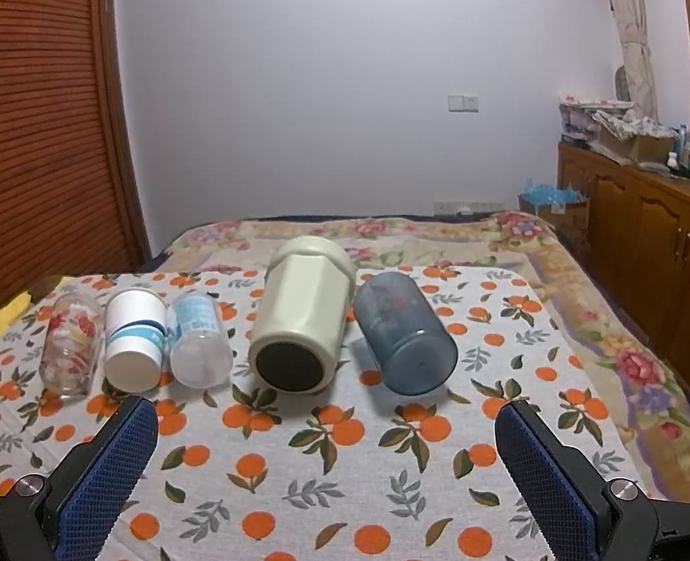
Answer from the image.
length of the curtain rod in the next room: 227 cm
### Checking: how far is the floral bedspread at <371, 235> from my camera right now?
Around 4.6 feet.

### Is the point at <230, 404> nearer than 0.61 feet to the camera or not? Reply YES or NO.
NO

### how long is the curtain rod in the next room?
227 cm

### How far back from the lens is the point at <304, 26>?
Its depth is about 6.1 feet.

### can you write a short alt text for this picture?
a row of bottles and containers lying on an orange-print cloth over a bed, with two gripper fingers in the foreground.

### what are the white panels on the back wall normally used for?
they're normally used for switching lights on and off or plugging things in.

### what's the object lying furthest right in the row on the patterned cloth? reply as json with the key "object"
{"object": "translucent blue-grey plastic container"}

